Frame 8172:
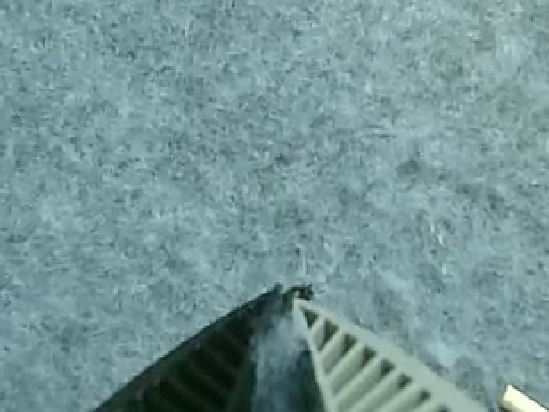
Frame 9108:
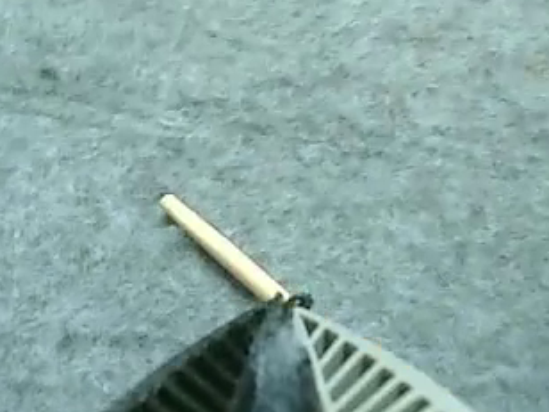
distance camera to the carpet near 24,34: 24.6 cm
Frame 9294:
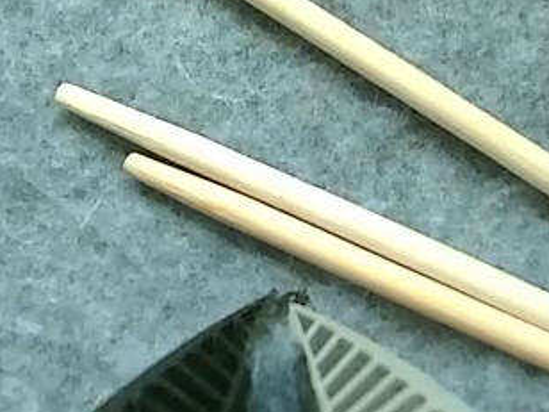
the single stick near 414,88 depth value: 12.9 cm
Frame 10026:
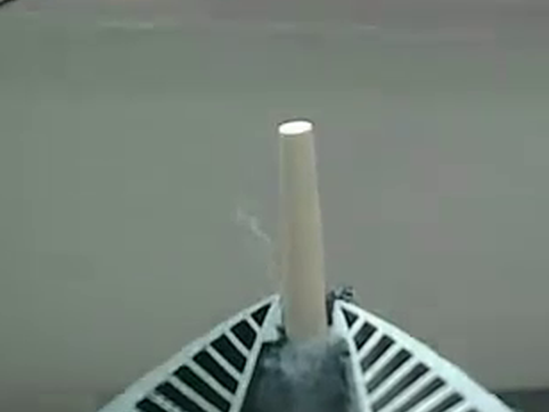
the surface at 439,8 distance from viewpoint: 32.6 cm
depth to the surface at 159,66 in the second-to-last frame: 14.0 cm
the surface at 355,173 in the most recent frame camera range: 39.7 cm
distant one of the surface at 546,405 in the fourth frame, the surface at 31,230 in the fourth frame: The surface at 546,405 in the fourth frame
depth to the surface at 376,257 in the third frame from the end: 20.4 cm
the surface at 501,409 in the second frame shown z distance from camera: 18.6 cm
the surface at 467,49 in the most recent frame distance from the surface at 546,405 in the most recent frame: 24.0 cm
